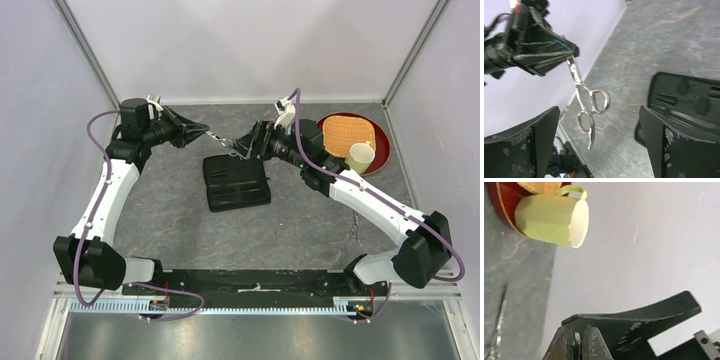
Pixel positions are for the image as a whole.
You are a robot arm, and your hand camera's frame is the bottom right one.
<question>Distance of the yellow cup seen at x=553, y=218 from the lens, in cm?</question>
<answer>About 64.3 cm from the camera.</answer>
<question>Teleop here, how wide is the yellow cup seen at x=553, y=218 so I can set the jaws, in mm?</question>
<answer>Looks like 85 mm.</answer>
